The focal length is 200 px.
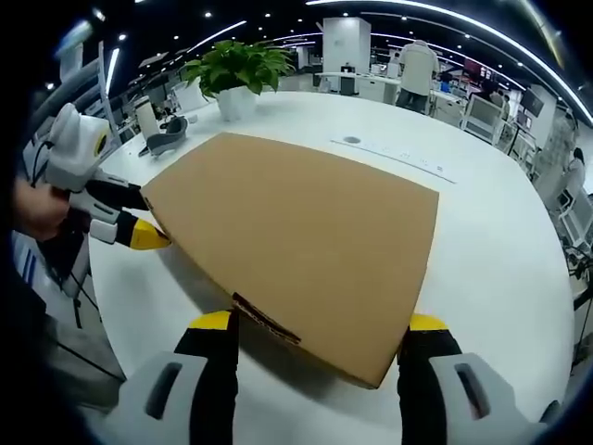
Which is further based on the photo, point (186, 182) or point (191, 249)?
point (186, 182)

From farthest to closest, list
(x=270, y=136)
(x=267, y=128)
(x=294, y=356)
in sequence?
(x=267, y=128) → (x=270, y=136) → (x=294, y=356)

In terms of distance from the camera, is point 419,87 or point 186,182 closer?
point 186,182

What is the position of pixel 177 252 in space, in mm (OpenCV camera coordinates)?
(-182, 36, 217)

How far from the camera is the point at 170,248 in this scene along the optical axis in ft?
0.72

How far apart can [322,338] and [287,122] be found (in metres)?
0.58

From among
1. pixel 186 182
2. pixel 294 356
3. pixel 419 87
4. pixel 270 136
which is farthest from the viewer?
pixel 419 87

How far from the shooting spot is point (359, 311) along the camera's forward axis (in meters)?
0.08

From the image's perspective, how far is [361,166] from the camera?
155mm

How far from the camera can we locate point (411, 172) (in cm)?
33.2

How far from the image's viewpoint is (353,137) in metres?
0.43

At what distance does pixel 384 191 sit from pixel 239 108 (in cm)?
65.0

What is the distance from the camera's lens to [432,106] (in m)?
2.04

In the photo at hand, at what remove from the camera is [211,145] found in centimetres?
21.4

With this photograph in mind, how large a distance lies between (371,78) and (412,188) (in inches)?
124.18

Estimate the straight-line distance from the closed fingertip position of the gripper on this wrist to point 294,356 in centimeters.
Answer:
6.6

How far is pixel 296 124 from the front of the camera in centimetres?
50.4

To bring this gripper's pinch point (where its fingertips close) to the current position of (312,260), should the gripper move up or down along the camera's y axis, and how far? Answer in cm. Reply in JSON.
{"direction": "up", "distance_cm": 3.8}

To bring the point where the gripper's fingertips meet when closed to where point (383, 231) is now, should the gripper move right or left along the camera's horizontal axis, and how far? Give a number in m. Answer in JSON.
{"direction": "right", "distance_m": 0.031}

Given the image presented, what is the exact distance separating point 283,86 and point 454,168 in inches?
210.93

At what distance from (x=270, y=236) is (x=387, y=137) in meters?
0.47

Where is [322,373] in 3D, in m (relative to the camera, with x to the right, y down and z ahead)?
(0.009, 0.125, 0.132)

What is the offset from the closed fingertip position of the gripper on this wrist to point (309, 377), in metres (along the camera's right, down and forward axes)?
(-0.014, 0.073, 0.002)

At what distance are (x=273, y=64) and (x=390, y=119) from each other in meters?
0.44

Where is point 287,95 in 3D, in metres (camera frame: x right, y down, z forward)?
(-0.134, -0.719, 0.889)

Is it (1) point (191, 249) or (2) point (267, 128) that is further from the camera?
(2) point (267, 128)

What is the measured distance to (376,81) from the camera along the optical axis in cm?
219.7
